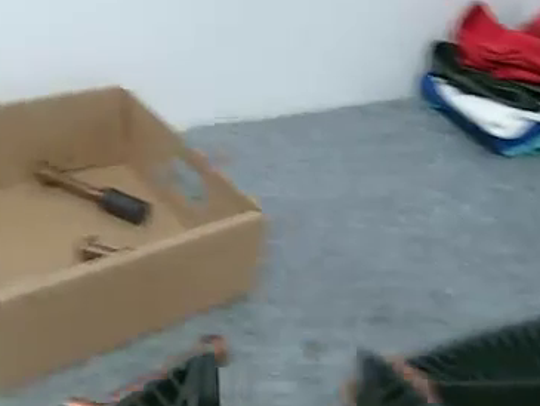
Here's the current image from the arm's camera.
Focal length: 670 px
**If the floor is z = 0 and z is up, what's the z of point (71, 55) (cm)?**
Its height is 7.8 centimeters.

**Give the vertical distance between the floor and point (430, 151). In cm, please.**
Its height is 0.0 centimeters.

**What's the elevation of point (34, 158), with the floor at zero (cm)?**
Its height is 2.4 centimeters.

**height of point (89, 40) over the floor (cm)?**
Its height is 8.8 centimeters.

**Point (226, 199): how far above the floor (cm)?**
Its height is 5.2 centimeters.

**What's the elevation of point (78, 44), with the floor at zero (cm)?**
Its height is 8.6 centimeters.

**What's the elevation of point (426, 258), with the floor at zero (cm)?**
Its height is 0.0 centimeters.

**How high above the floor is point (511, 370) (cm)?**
It's 19.0 centimeters up.

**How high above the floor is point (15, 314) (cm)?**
It's 5.5 centimeters up.

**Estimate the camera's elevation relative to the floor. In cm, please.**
The camera is at 30.6 centimeters.

